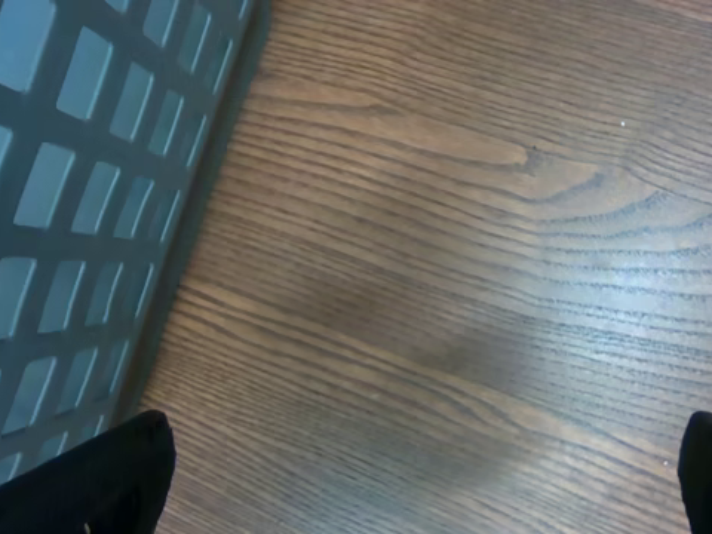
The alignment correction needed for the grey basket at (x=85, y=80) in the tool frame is 10.2 centimetres left and 5.9 centimetres up.
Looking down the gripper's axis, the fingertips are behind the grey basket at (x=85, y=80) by 8.6 centimetres.
